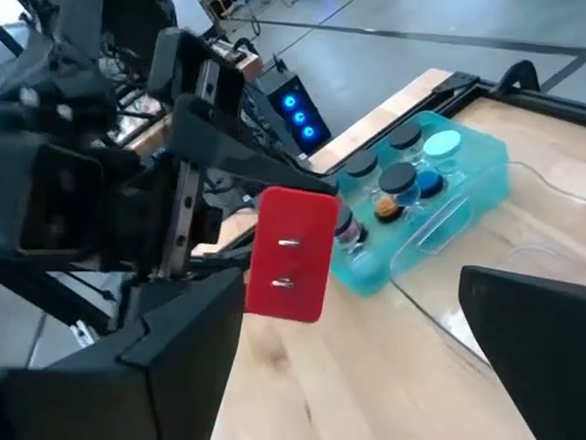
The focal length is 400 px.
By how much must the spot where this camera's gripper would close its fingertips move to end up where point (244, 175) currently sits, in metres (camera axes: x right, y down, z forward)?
(-0.039, -0.038, 0.071)

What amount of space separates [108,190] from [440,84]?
25.99 inches

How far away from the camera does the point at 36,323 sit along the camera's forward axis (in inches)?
118.42

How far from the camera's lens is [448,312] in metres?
0.415

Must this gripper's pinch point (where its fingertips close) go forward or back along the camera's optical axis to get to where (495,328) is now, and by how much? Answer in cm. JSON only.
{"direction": "back", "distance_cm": 2.1}

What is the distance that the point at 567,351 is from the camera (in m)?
0.065

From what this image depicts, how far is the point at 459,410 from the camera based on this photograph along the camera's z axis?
34.5cm

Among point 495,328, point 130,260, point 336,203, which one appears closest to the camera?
point 495,328

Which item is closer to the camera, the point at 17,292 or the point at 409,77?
the point at 17,292

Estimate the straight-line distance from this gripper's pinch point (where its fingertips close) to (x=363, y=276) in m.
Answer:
0.374

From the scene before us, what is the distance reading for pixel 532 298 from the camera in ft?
0.246

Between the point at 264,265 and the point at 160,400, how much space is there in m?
0.076

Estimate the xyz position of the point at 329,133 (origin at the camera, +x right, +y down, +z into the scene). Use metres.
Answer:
(0.252, -0.593, 2.729)

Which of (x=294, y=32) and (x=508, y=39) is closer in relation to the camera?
(x=508, y=39)

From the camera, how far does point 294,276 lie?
5.38 inches

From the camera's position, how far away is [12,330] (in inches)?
123.40

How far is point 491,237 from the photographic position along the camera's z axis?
449 millimetres

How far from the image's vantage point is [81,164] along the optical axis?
180mm

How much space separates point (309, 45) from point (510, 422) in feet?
15.257

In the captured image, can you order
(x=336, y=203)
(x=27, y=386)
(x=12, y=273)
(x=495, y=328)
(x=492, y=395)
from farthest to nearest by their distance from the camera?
(x=12, y=273)
(x=492, y=395)
(x=336, y=203)
(x=495, y=328)
(x=27, y=386)

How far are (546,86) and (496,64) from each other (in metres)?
0.448

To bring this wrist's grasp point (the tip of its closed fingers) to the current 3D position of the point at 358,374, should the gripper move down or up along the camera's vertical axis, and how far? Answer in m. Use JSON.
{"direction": "down", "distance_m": 0.149}

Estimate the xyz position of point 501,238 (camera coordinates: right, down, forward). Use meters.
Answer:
(0.239, 0.022, 0.440)

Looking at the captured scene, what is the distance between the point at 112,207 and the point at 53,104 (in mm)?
81

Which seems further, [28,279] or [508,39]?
[508,39]

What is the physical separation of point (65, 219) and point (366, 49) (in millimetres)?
3662

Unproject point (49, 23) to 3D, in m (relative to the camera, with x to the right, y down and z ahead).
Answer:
(-0.189, -0.152, 0.319)
